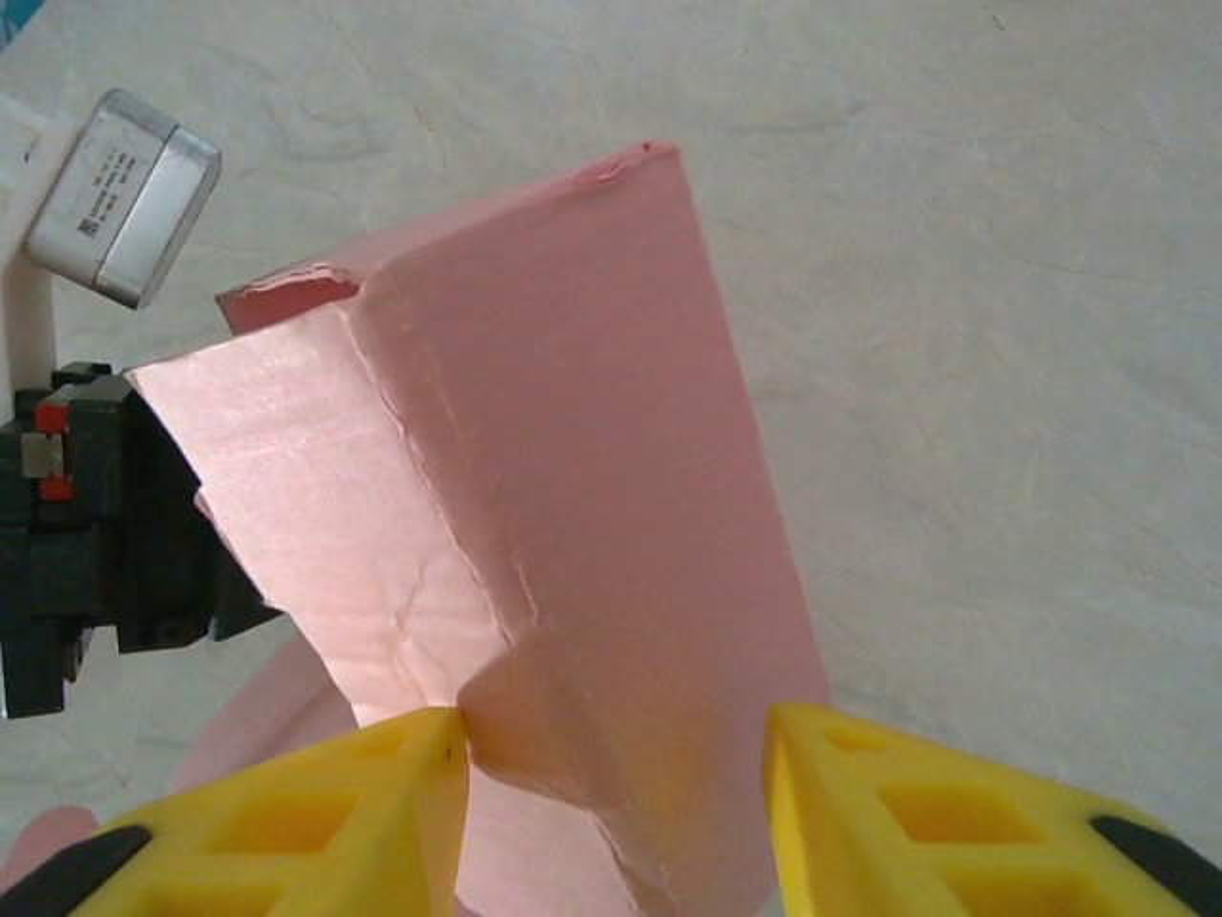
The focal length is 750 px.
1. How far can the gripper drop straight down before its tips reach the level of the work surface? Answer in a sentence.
The tips are 19.9 centimeters up.
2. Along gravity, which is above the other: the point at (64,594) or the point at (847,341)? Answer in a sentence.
It's the point at (64,594).
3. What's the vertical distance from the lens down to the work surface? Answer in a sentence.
The camera is at 29.5 centimeters.
